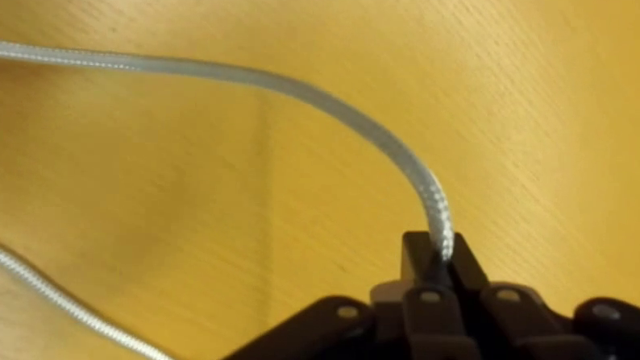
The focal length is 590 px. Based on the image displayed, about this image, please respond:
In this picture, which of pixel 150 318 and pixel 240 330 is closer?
pixel 150 318

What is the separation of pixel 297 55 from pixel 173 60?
0.068 meters

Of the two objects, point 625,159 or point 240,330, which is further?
point 625,159

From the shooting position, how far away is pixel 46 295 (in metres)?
0.259

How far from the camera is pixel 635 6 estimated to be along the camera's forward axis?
0.405 meters

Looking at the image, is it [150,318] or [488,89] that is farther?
[488,89]

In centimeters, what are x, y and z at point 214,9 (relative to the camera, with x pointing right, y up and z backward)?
(-4.7, 7.7, -26.9)

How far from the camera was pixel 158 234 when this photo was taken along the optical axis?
0.278 metres

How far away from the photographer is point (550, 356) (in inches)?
3.85

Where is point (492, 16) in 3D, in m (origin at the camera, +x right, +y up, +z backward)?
(0.102, 0.096, -0.348)

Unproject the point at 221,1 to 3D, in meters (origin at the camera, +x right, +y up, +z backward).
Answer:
(-0.045, 0.081, -0.271)

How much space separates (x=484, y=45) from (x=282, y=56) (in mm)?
131

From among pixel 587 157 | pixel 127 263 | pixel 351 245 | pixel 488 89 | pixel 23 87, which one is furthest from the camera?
pixel 587 157

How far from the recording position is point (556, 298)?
0.434 m

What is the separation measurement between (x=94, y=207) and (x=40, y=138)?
37 millimetres

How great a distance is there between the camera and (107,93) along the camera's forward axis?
10.03 inches

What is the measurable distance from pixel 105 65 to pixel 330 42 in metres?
0.111

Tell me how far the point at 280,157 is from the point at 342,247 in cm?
6.5

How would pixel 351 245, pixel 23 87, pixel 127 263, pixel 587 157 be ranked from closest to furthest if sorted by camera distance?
pixel 23 87 → pixel 127 263 → pixel 351 245 → pixel 587 157

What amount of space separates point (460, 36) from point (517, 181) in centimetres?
10.8

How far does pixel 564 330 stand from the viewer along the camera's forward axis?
11.9cm

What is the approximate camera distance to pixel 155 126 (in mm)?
267

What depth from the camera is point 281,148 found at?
0.300 metres
